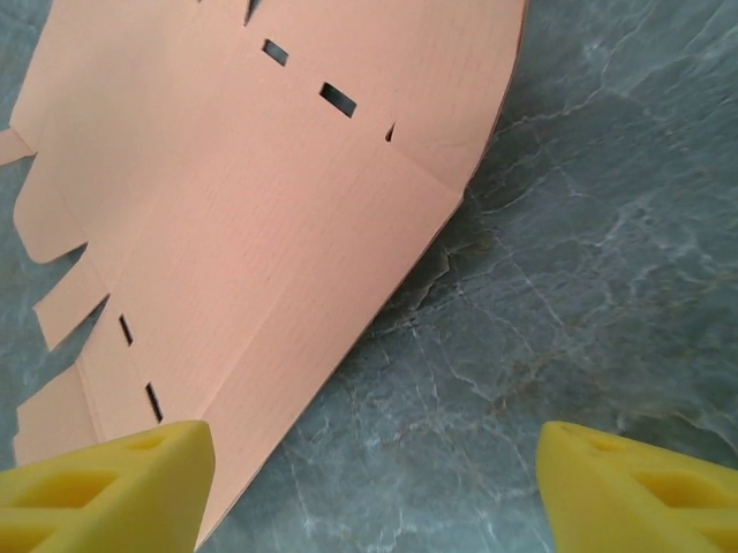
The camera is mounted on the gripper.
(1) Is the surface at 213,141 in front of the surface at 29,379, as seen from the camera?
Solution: yes
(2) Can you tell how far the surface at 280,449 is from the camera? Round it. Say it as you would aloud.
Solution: sixteen centimetres
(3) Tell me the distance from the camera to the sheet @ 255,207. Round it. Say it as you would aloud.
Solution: seventeen centimetres
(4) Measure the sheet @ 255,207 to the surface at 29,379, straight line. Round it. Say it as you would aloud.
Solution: twenty-two centimetres
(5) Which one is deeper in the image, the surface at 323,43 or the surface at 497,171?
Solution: the surface at 323,43
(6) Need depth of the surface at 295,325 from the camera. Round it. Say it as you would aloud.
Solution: sixteen centimetres
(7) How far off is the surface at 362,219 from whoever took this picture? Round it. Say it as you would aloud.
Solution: fifteen centimetres
